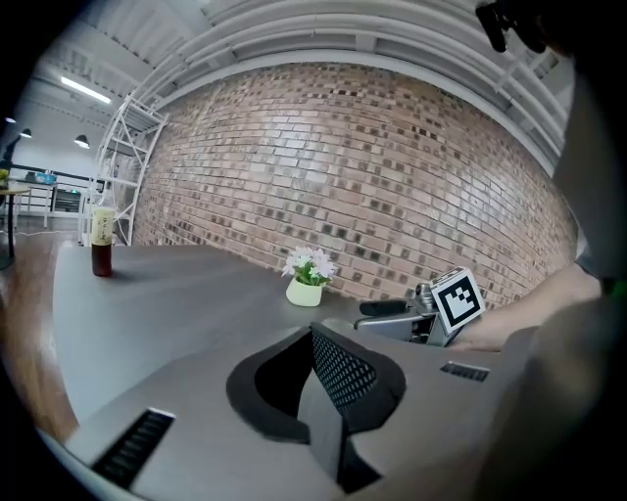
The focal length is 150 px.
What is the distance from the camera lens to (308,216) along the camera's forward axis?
2.430ft

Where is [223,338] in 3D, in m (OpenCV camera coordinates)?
(-0.180, 0.179, 0.245)

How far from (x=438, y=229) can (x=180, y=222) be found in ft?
5.59

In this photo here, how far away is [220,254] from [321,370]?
837 mm

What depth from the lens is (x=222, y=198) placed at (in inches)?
32.77

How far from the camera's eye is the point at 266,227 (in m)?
0.78

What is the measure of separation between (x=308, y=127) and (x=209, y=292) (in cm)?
95.1

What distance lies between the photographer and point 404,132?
628 mm

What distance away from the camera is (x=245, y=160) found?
2.615 ft

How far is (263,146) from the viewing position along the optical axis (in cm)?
77.3

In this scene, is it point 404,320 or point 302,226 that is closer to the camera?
point 404,320

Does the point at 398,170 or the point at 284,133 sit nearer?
the point at 398,170

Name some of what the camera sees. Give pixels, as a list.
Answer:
- dark bottle [101,240]

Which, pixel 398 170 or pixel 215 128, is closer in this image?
pixel 398 170

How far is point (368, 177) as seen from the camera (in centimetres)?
67.9

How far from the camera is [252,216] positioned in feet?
2.61

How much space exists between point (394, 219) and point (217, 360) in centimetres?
80.8

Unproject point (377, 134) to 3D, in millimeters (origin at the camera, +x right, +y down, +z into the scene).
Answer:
(355, -637, 656)
